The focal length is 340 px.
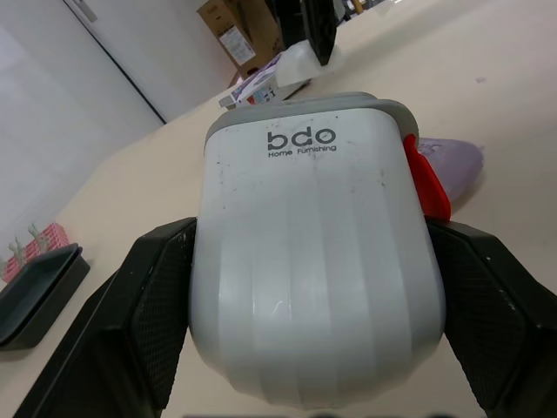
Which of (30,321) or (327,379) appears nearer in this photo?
(327,379)

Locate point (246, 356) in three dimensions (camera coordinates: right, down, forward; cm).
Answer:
(-0.7, 3.0, 6.9)

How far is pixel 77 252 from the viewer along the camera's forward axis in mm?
382

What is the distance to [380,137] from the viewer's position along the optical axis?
9.1cm

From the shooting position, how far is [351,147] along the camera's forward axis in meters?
0.09

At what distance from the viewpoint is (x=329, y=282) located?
71 millimetres

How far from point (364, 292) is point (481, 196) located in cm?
13.0

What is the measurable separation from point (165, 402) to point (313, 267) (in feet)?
0.14

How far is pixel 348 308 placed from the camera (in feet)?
0.22

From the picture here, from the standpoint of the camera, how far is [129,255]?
7.3cm

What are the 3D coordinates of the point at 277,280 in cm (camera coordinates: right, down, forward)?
(-0.1, 1.5, 7.3)

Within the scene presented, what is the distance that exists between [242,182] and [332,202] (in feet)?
0.08

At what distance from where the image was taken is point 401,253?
0.07 m

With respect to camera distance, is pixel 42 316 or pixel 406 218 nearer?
pixel 406 218

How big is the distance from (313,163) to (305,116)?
0.02 m

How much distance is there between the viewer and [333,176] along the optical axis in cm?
8.5

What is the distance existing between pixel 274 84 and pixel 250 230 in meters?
0.35

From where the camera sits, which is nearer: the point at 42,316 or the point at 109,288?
the point at 109,288

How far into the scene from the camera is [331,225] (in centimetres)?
7.8

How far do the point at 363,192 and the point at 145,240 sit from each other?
52 millimetres

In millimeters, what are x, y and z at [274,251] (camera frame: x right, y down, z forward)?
(-1, 9, 77)
